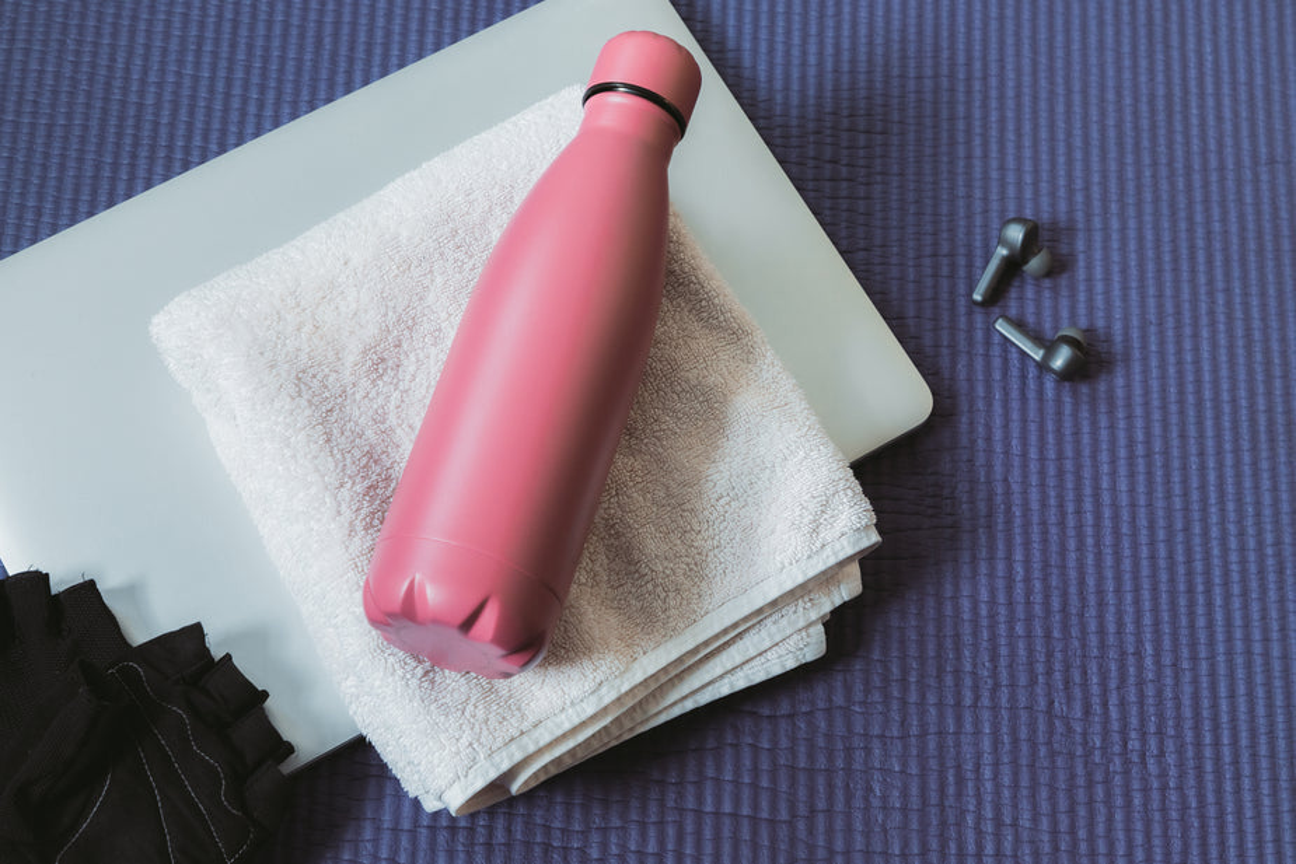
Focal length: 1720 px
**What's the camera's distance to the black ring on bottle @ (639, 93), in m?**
0.646

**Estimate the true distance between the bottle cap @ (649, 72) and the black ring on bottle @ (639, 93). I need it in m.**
0.009

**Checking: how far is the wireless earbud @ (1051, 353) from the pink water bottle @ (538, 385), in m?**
0.285

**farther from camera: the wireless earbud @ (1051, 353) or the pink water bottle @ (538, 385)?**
wireless earbud

